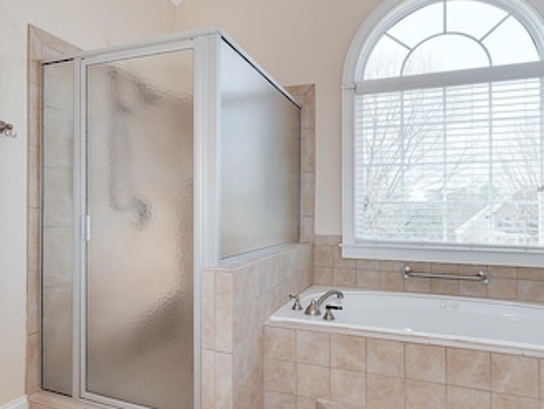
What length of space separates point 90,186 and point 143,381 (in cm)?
99

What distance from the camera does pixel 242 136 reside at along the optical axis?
211 cm

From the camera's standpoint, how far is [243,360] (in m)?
1.87

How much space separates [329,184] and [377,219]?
41cm

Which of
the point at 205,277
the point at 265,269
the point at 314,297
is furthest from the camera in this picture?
the point at 314,297

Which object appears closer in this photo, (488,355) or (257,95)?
(488,355)

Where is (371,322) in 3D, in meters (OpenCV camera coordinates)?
(0.61, 0.75, 2.71)

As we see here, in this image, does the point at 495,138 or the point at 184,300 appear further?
the point at 495,138

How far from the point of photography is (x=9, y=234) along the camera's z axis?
1938mm

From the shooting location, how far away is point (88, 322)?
202cm

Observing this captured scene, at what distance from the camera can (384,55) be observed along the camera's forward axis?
301 cm

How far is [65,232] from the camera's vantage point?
6.85 feet

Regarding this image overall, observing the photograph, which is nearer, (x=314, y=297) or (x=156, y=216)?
(x=156, y=216)

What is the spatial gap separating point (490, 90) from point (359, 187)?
1.01 metres

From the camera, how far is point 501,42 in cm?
284

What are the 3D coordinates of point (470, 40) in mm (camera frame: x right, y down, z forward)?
(1296, -1087, 2885)

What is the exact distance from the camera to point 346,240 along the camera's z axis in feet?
9.89

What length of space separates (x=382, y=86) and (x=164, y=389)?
7.70 ft

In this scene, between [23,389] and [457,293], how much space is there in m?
2.63

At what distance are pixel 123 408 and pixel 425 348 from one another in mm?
1435

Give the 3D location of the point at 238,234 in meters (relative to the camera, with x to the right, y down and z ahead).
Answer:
(-0.18, 0.15, 2.09)

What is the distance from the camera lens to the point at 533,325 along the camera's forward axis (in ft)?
8.52

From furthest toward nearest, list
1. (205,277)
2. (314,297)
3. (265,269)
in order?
(314,297), (265,269), (205,277)
